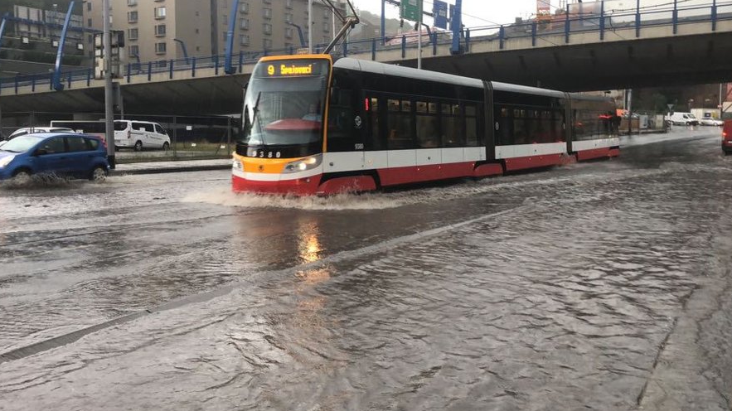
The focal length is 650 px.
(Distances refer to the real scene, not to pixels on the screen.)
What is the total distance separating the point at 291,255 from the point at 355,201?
237 inches

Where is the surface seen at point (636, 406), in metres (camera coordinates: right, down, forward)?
(1.62, 1.20, 3.91)

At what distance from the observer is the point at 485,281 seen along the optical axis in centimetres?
713

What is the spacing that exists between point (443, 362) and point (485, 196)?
38.7 feet

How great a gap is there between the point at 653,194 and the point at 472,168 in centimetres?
535

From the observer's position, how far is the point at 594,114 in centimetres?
2997

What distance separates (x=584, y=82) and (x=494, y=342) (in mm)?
44204

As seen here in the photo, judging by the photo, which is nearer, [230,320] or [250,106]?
[230,320]

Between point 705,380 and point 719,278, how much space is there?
3569mm

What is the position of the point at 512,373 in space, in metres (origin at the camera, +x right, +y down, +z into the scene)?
(1.00, 1.14, 4.44)

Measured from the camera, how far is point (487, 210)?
44.4ft

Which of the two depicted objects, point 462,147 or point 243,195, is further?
point 462,147

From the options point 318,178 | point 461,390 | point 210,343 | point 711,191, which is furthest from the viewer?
point 711,191

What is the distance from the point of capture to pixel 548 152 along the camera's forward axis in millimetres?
25232

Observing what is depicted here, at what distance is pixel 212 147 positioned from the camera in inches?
1702

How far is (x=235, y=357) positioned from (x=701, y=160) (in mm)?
30636

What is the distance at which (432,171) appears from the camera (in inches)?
699

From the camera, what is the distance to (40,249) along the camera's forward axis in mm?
8883

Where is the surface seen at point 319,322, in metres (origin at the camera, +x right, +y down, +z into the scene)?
(-0.39, 1.00, 5.54)

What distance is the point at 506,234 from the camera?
1036 cm

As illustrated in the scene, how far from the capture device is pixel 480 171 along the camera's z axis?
67.1 ft

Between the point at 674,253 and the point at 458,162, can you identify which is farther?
the point at 458,162

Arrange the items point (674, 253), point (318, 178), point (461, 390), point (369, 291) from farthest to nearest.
point (318, 178)
point (674, 253)
point (369, 291)
point (461, 390)
